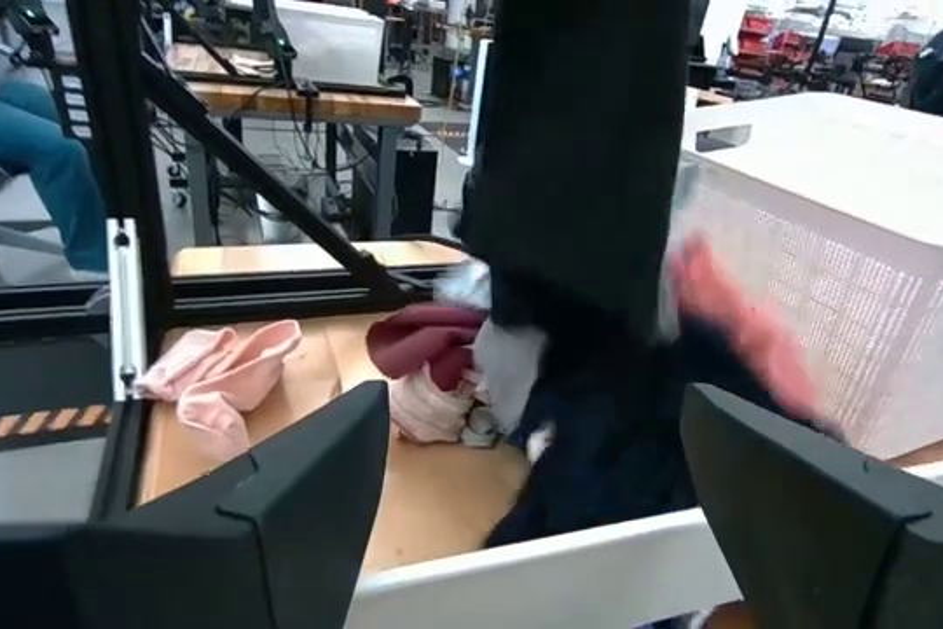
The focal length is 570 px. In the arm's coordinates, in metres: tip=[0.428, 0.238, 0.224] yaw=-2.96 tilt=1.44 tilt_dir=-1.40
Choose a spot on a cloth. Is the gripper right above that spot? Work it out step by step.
Cloth: pixel (234, 385)
Going straight down, the gripper lands: below the picture
Offset right in the picture ~ -0.180 m
Offset up in the picture ~ 0.249 m
Picture right, in the arm's axes = (cos(yaw), sin(yaw)) = (cos(-2.96), sin(-2.96)) = (-0.984, -0.181)
Picture up, in the arm's axes = (-sin(yaw), cos(yaw)) = (0.181, -0.984)
Move = offset right * picture right + offset up * picture up = -0.180 * (-0.984, -0.181) + 0.249 * (0.181, -0.984) = (0.222, -0.212) m
Goal = tip + move = (0.428, 0.238) + (0.222, -0.212) = (0.650, 0.026) m
Distance to move = sqrt(0.222**2 + (-0.212)**2) = 0.307 m
Lined up (within 0.02 m)? 0.307 >= 0.02, so no
